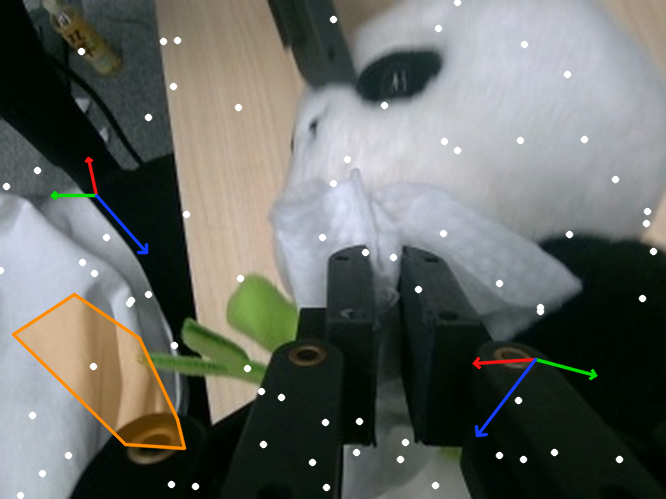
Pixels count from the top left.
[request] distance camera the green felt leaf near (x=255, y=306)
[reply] 11.9 centimetres
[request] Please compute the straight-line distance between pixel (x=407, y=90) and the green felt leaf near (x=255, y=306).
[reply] 7.5 centimetres
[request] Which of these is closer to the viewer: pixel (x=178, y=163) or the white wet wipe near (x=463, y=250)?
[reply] The white wet wipe near (x=463, y=250)
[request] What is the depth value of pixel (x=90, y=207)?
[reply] 34.3 centimetres
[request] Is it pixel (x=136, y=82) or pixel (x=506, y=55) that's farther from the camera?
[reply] Pixel (x=136, y=82)
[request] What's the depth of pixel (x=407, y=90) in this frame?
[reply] 13.1 centimetres
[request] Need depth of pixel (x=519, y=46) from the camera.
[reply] 12.2 centimetres
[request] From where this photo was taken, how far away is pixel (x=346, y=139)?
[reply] 13.2 centimetres
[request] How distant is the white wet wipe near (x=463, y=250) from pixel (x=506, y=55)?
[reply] 6.1 centimetres
